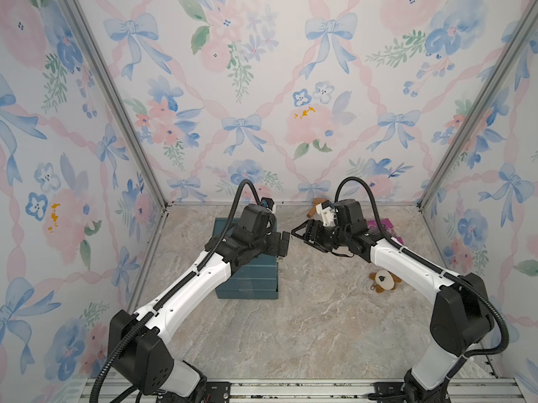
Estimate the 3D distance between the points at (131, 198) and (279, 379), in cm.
82.2
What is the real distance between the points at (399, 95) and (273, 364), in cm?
95.7
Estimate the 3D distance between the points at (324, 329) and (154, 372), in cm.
58.1
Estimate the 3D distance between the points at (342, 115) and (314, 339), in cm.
76.8
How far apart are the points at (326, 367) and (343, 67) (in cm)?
91.9
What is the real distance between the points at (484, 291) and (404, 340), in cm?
44.4
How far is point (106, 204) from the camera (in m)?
0.871
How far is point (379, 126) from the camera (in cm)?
99.4
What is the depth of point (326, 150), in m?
1.071
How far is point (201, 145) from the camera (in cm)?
104.7
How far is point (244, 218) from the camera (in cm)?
59.9
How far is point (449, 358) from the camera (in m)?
0.529
